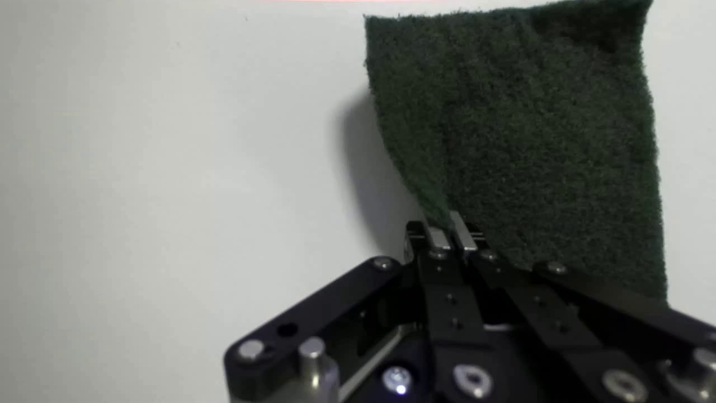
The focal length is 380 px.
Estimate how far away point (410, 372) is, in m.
0.080
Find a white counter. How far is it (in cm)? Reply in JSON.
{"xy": [167, 196], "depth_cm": 17.4}
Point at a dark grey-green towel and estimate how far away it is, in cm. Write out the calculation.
Position in the image: (537, 122)
Endpoints: (394, 162), (657, 147)
Apparent span = √((657 − 394)² + (162 − 147)²) = 263 px
Real span ≈ 10.7 cm
Depth = focal length × real span ÷ apparent span = 380 × 10.7 ÷ 263 = 15.5 cm
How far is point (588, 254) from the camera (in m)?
0.163
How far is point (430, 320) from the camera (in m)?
0.088
